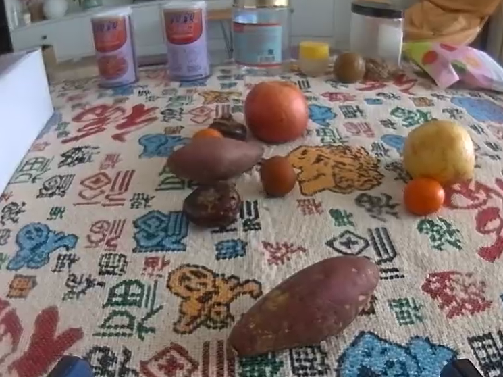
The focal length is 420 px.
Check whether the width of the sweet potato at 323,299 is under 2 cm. no
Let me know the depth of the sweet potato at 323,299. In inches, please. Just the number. 8.3
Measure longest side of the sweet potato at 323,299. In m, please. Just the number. 0.089
